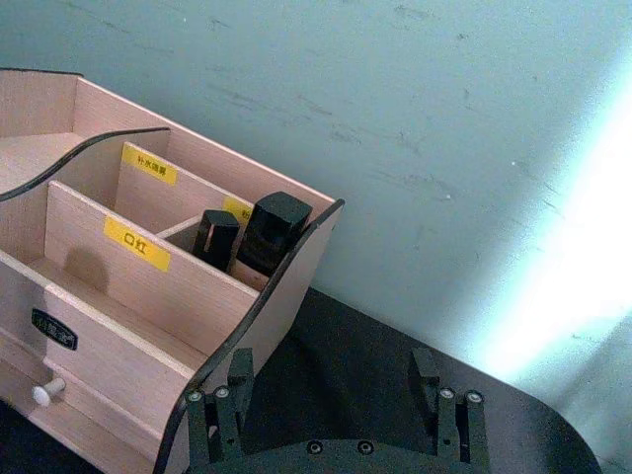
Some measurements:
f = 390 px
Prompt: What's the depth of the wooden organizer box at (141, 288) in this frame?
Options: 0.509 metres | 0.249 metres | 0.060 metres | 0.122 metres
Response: 0.249 metres

